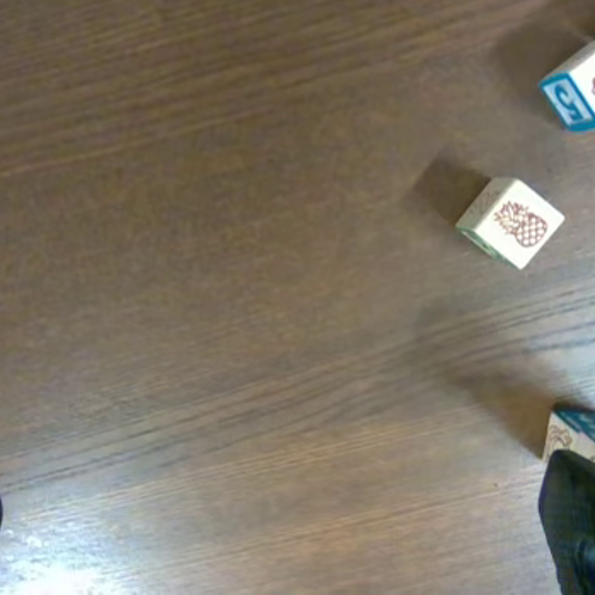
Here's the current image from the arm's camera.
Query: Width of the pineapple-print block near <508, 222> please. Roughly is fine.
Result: 4 centimeters.
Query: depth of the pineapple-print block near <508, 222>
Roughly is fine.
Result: 25 centimeters.
